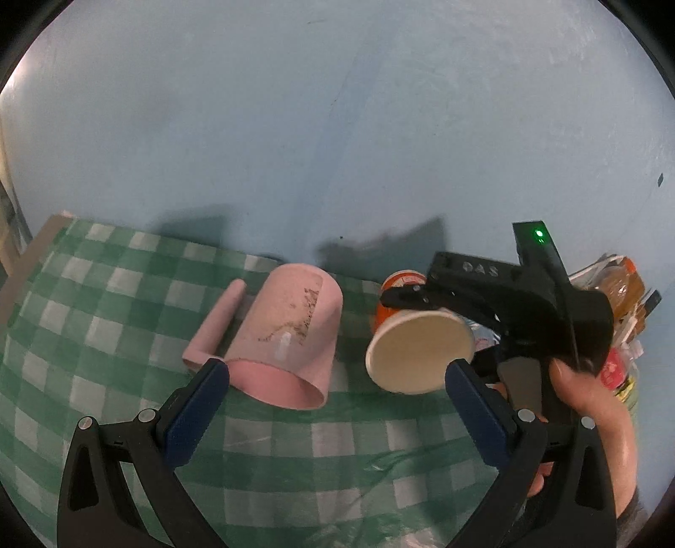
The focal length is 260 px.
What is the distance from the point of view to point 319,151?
20.5cm

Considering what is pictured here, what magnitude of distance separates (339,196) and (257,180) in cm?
8.0

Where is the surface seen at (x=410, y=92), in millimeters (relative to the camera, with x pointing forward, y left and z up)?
(163, -61, 157)

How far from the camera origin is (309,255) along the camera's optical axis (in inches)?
11.69

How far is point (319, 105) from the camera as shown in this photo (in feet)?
0.57

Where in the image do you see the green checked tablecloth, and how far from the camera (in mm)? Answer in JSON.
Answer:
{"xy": [295, 443], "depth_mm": 175}

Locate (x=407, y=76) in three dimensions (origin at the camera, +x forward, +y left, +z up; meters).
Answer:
(0.152, -0.057, 0.166)

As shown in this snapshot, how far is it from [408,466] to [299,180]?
0.937 feet

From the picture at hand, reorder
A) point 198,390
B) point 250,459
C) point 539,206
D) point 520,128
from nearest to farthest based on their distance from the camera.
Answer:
point 198,390
point 250,459
point 520,128
point 539,206

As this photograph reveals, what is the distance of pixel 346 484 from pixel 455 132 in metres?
0.32

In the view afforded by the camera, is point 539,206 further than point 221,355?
Yes

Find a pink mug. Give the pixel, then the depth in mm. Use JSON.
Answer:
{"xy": [287, 333], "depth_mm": 156}

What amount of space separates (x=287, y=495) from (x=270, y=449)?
4.1 centimetres

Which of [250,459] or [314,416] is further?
[314,416]

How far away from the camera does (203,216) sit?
0.801 ft

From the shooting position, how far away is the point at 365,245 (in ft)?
0.96

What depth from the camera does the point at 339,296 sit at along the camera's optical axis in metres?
0.21

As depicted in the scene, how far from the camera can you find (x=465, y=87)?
0.502ft

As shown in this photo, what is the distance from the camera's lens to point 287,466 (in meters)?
0.16

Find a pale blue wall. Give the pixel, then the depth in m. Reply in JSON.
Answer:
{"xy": [338, 148], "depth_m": 0.203}
